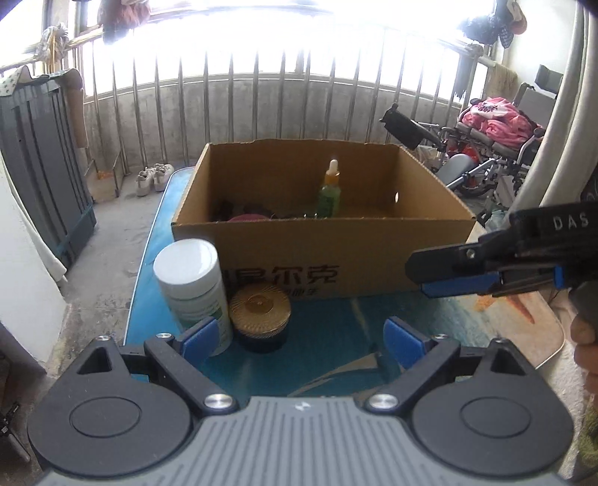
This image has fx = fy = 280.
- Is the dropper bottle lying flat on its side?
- No, it's standing upright.
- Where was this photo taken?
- It looks like a bright balcony with railings and large windows.
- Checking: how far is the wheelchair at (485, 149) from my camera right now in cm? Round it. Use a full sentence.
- The camera is separated from the wheelchair at (485, 149) by 110 cm.
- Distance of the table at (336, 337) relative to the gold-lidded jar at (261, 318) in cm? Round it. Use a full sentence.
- The real-world distance between the gold-lidded jar at (261, 318) and the table at (336, 337) is approximately 9 cm.
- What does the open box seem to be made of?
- It seems to be made of brown cardboard.
